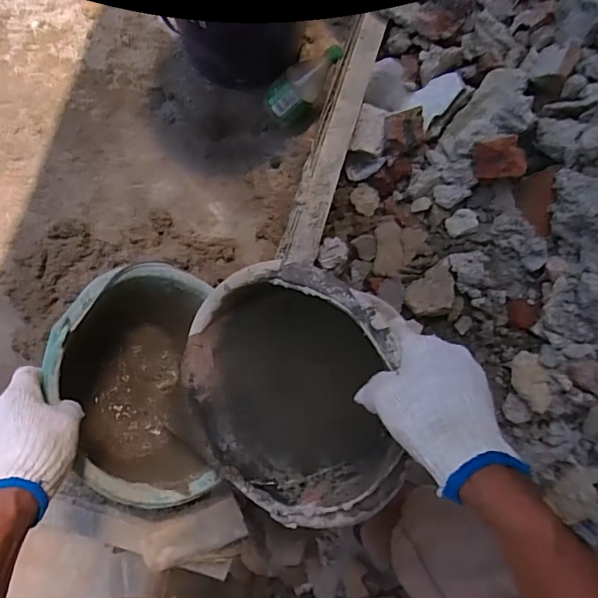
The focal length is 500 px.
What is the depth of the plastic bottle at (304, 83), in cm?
100.4
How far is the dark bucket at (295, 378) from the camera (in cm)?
54.2
